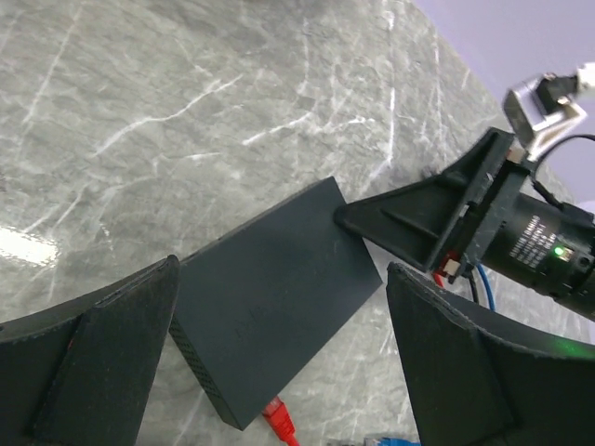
(1) Measure the sideways offset of the red plug at <275, 413> from the jaws. I need it in inches.
Solution: left by 0.3
(2) At what distance from the camera does the red plug at <275, 413> appear, in inches? Number only.
Solution: 9.0
